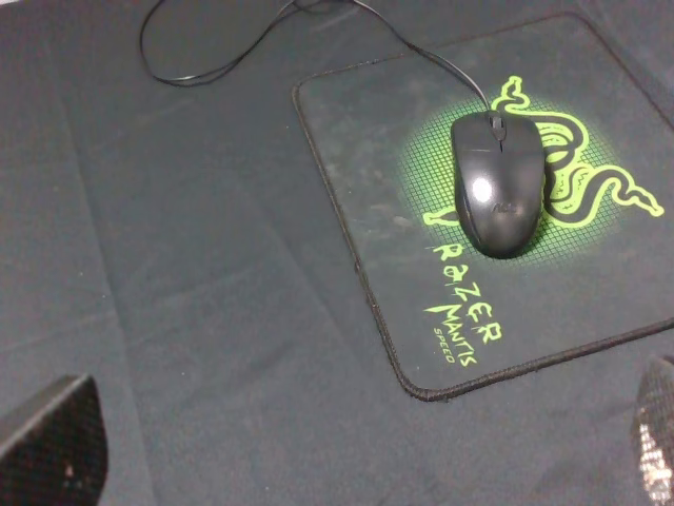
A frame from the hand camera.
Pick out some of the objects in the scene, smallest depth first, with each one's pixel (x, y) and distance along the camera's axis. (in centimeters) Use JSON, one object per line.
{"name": "black mouse pad", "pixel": [596, 273], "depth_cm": 39.4}
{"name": "black computer mouse", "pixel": [499, 156], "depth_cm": 40.2}

